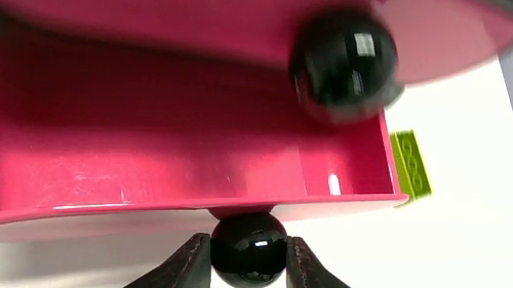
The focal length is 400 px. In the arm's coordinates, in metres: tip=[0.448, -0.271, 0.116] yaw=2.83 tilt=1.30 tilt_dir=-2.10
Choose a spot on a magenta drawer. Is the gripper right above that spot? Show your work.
Magenta drawer: pixel (149, 146)
Where the gripper would land: (248, 244)
Offset right in the picture ≈ -0.033 m
Offset up in the picture ≈ 0.040 m
Picture right, in the arm's axes = (cos(yaw), sin(yaw)) = (cos(2.83), sin(2.83)) = (-0.952, 0.307)
Picture up, in the arm's axes = (-sin(yaw), cos(yaw)) = (-0.307, -0.952)
Move = offset right × picture right + offset up × picture up = -0.033 × (-0.952, 0.307) + 0.040 × (-0.307, -0.952) = (0.019, -0.048) m
Target = tip + move = (0.448, -0.271) + (0.019, -0.048) = (0.467, -0.319) m
Distance to move = √(0.019² + (-0.048)²) = 0.052 m
Lined up (within 0.02 m)? 0.052 ≥ 0.02, so no
